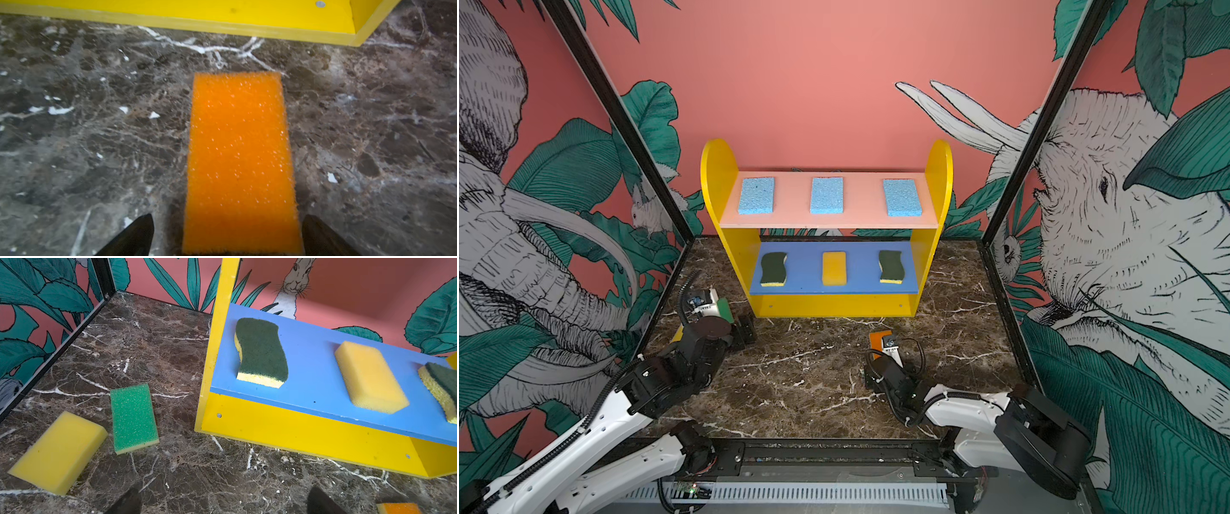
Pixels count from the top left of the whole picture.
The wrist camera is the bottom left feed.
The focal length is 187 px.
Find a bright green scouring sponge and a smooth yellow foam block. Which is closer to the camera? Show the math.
Bright green scouring sponge: pixel (134, 417), depth ≈ 33.4 cm
Smooth yellow foam block: pixel (59, 452), depth ≈ 27.4 cm
Depths: 27.4 < 33.4
Answer: smooth yellow foam block
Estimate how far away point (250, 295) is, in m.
0.554
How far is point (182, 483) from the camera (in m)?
0.309
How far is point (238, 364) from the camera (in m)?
0.279
